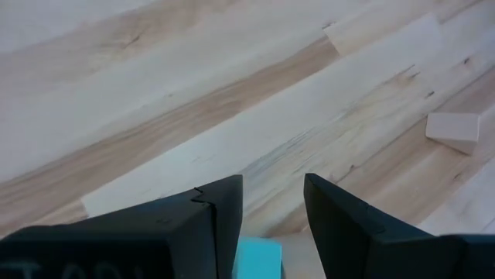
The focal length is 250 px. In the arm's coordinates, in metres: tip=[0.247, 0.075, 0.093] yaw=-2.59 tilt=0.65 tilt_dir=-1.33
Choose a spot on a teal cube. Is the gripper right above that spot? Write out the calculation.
Teal cube: at (257, 260)
Spot straight below the gripper: (235, 197)
Error right in the picture ≈ 0.013 m
Error up in the picture ≈ -0.044 m
Picture right, in the arm's axes = (cos(yaw), sin(yaw)) = (cos(-2.59), sin(-2.59)) = (-0.852, -0.524)
Picture up, in the arm's axes = (-sin(yaw), cos(yaw)) = (0.524, -0.852)
Move = error right × picture right + error up × picture up = 0.013 × (-0.852, -0.524) + (-0.044) × (0.524, -0.852) = (-0.034, 0.031) m
New position = tip + move = (0.247, 0.075) + (-0.034, 0.031) = (0.213, 0.106) m
Distance to move = √((-0.034)² + 0.031²) = 0.046 m
Lined up (within 0.02 m)? 0.046 ≥ 0.02, so no
